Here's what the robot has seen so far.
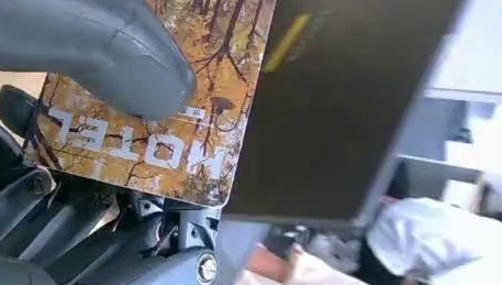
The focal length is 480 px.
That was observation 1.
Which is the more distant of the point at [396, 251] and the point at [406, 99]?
The point at [396, 251] is the more distant one.

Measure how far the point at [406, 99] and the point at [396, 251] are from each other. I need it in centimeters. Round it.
roughly 176 centimetres

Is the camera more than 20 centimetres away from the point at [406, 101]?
yes

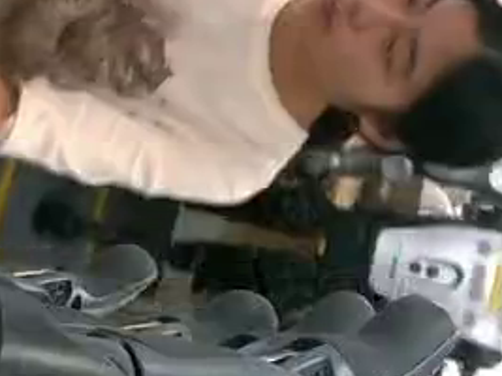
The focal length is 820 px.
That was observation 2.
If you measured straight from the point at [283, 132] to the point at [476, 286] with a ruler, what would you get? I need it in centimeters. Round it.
Roughly 111 centimetres.

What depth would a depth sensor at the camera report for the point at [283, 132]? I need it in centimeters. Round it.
About 91 centimetres from the camera.

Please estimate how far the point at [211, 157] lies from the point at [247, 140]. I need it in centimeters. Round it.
approx 4 centimetres

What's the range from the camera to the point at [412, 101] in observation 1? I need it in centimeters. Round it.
That's 25 centimetres.

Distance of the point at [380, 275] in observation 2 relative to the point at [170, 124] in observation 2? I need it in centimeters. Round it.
Looks like 114 centimetres.

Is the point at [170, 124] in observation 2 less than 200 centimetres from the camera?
yes

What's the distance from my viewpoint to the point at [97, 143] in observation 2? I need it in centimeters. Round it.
86 centimetres from the camera.

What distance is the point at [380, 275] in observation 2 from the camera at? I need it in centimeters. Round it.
Maybe 195 centimetres.

